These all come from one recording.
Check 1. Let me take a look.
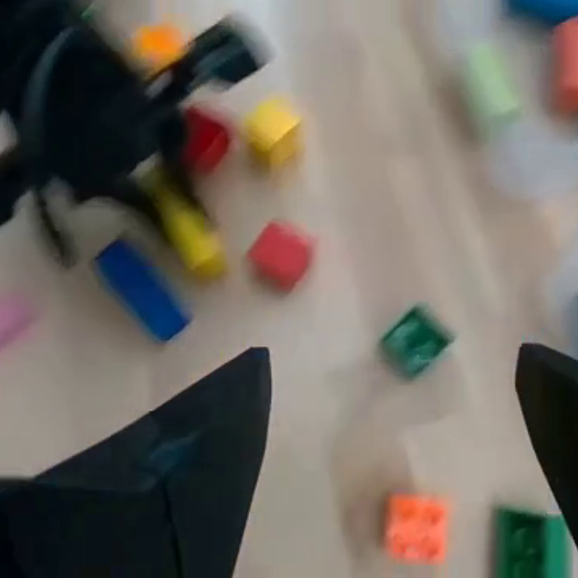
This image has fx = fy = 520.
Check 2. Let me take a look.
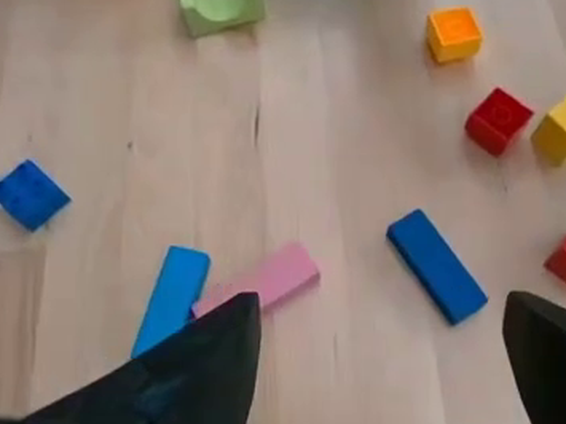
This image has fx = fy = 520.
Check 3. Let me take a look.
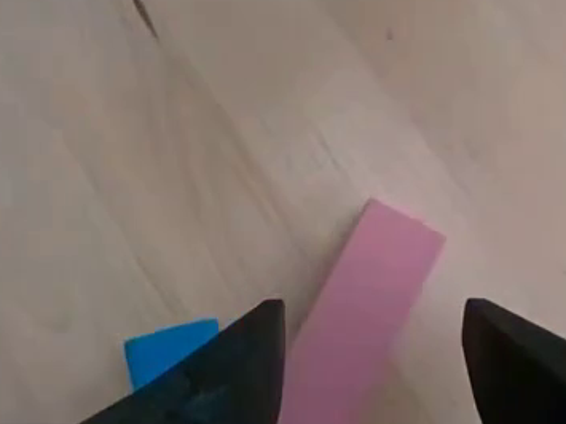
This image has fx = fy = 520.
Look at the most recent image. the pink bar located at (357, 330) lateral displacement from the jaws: 3 mm to the left
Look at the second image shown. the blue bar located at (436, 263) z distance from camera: 313 mm
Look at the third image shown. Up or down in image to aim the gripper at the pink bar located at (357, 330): down
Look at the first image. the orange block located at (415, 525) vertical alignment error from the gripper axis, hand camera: 164 mm down
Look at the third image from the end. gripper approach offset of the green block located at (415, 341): 188 mm
